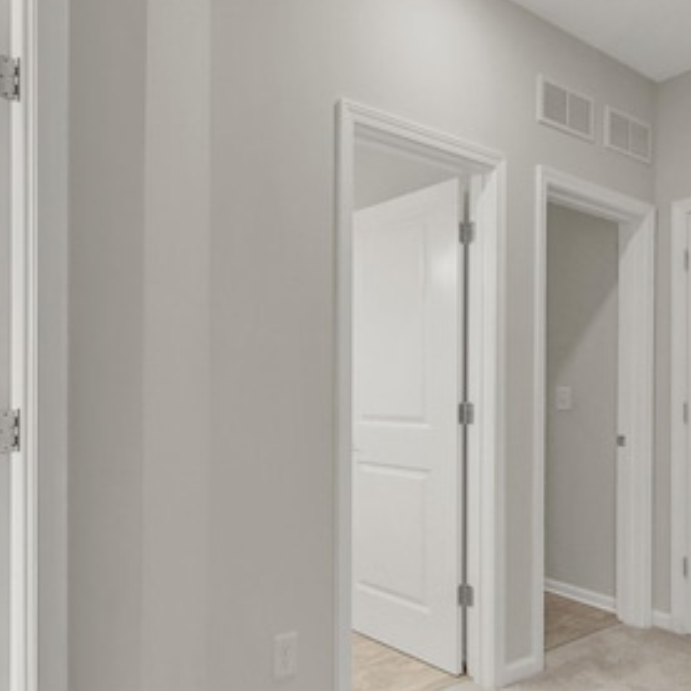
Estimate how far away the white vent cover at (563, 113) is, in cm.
277.7
